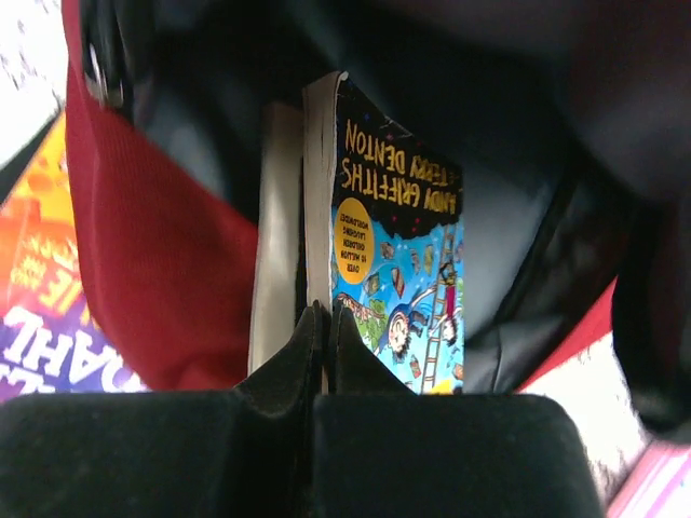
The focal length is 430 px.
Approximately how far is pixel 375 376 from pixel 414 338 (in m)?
0.102

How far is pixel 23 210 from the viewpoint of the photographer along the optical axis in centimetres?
21.1

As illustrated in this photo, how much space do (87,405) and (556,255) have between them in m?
0.287

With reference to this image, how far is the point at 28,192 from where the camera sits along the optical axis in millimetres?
212

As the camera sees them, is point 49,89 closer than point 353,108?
No

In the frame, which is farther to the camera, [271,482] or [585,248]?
[585,248]

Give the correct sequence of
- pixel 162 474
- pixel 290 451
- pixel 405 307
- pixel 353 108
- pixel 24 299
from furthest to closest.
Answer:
pixel 24 299 → pixel 405 307 → pixel 353 108 → pixel 290 451 → pixel 162 474

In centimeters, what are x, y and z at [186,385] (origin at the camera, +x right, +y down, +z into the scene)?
(-7.3, 5.6, 18.9)

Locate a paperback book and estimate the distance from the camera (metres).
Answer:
[394,232], 0.177 metres

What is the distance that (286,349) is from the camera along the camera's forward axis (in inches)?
4.09

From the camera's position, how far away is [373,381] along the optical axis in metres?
0.083

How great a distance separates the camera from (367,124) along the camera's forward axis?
0.165 meters

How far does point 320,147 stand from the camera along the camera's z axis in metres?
0.157

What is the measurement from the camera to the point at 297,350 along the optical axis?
10.3 centimetres

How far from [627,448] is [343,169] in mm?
301

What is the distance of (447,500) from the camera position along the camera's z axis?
0.029 m

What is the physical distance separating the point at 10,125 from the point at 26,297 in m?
0.103

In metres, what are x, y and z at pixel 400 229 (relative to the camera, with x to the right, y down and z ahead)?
(0.022, -0.014, 0.180)
